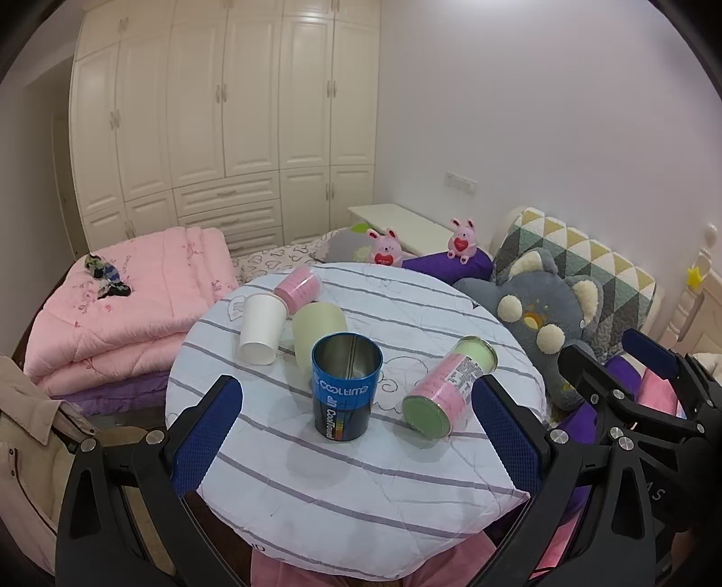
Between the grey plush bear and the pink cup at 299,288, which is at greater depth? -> The grey plush bear.
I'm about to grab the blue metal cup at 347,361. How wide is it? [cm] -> 5.9 cm.
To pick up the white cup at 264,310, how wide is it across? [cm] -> 5.6 cm.
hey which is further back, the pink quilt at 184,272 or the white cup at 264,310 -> The pink quilt.
